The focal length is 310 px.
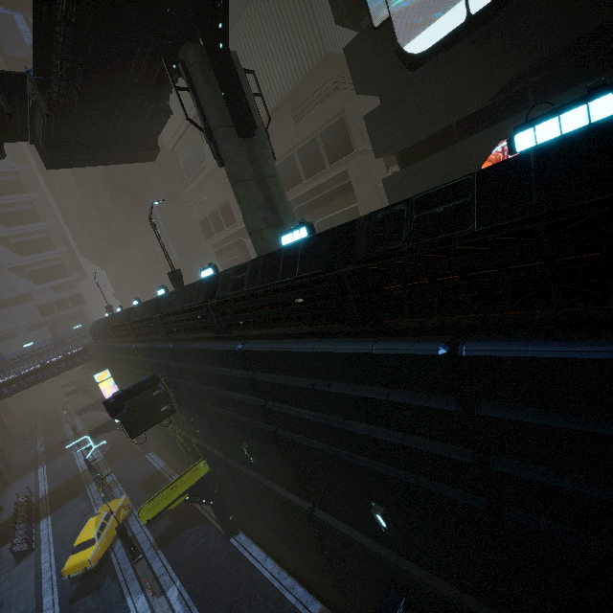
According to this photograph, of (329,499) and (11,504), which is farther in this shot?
(11,504)

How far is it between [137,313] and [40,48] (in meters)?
11.8

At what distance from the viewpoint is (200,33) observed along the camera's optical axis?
10008 mm

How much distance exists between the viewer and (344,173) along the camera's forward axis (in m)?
21.5

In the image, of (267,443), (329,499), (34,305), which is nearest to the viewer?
(329,499)

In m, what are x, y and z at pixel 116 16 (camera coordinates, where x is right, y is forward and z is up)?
(-6.38, 10.29, 9.73)

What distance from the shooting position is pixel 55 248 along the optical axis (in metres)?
66.4

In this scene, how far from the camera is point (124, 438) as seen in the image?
3681 centimetres

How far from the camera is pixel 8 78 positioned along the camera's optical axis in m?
12.2

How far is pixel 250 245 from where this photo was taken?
31.9 meters

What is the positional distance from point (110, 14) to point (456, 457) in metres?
15.9

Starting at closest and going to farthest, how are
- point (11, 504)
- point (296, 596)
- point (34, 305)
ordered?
point (296, 596) < point (11, 504) < point (34, 305)

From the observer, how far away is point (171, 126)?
3356cm

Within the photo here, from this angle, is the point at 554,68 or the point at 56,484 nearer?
the point at 554,68

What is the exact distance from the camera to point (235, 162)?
10.6 m

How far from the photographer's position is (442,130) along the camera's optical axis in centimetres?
1380

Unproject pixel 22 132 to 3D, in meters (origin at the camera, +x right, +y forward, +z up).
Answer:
(-14.43, 15.58, 8.84)

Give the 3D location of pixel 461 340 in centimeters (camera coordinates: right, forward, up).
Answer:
(223, 442, -49)

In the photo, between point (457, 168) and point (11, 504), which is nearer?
point (457, 168)

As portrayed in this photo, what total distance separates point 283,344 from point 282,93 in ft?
73.5

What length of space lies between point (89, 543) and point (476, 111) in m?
30.9

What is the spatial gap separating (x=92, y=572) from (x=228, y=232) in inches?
1143

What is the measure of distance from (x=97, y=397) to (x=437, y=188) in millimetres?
67663
